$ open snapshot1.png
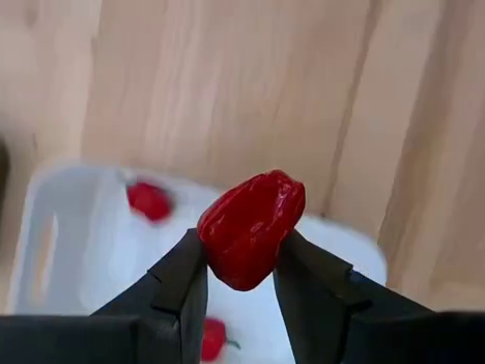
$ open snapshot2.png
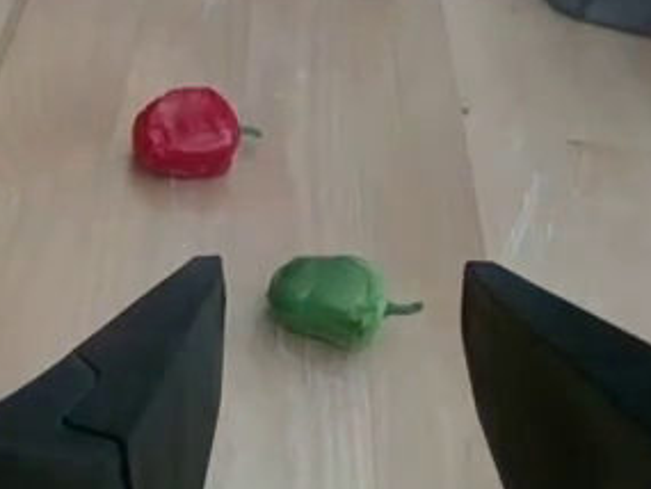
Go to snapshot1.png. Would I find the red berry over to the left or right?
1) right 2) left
2
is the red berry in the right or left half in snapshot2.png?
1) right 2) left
2
